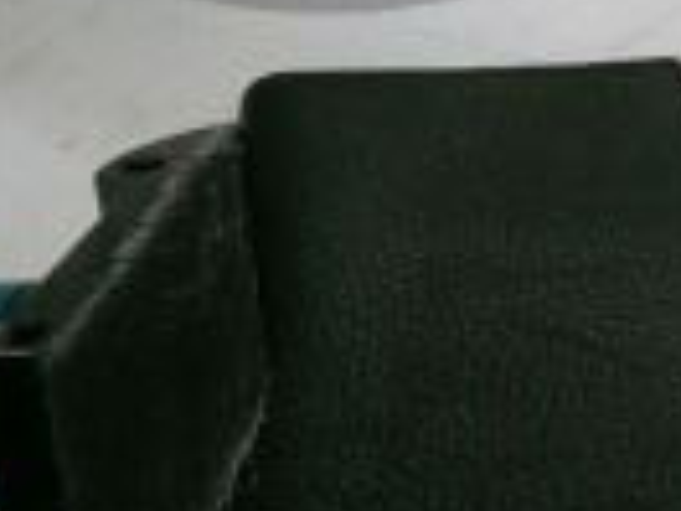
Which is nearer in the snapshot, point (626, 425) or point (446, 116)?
point (626, 425)

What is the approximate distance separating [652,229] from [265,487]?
0.263ft

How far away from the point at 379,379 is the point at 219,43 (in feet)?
0.387

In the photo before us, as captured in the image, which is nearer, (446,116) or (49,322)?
(49,322)

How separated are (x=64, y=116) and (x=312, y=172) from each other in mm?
70

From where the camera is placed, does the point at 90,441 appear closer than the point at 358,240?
Yes

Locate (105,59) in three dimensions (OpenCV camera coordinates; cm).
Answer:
(-5.2, -4.5, 27.1)

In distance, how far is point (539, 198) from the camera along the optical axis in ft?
0.666

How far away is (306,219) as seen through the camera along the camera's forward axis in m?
0.207

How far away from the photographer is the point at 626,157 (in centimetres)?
20.7

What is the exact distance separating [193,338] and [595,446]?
0.088m

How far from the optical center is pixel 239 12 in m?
0.278

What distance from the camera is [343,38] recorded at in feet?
0.880

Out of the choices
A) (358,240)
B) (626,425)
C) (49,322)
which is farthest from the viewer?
(358,240)

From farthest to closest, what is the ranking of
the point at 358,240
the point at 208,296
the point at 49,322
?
the point at 358,240, the point at 208,296, the point at 49,322

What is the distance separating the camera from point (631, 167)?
0.206 meters

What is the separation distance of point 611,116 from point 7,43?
14.4 centimetres

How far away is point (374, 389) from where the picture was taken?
17.9 centimetres

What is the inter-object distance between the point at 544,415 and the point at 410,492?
0.024 metres

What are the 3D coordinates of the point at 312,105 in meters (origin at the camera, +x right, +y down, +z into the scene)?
(-0.005, -0.030, 0.227)

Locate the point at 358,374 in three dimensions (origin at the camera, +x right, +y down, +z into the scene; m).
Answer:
(0.003, 0.019, 0.182)

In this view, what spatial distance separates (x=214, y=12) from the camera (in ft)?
0.915

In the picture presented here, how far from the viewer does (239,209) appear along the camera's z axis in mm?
109
